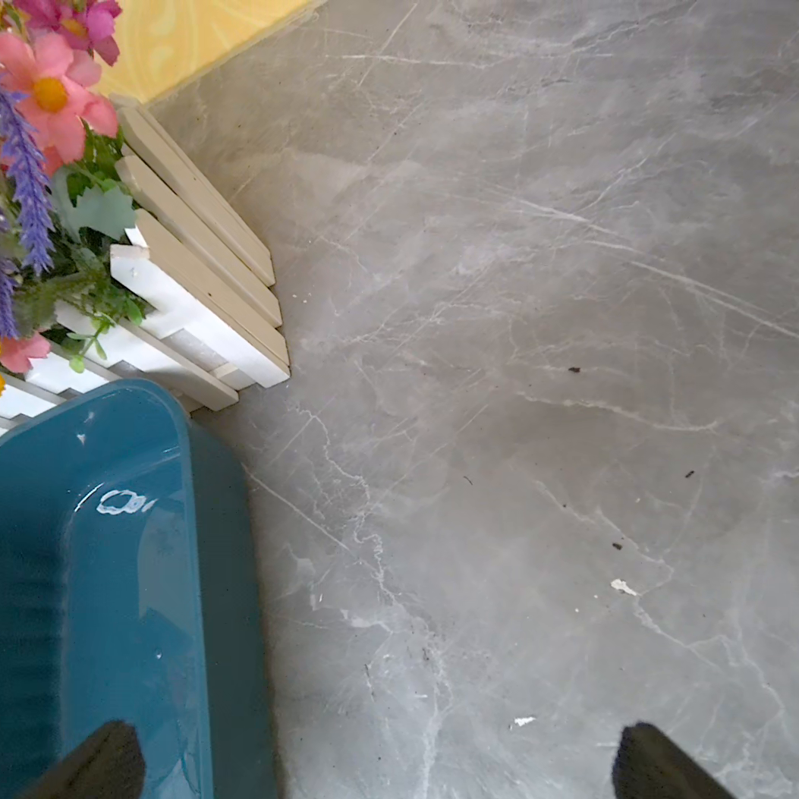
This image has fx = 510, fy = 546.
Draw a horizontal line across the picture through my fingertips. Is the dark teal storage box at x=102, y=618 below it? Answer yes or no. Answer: No.
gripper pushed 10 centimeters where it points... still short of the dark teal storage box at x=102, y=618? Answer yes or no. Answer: Yes.
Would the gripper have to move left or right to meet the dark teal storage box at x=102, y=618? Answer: Left.
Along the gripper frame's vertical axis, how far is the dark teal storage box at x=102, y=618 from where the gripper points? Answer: Down 13.3 centimeters.
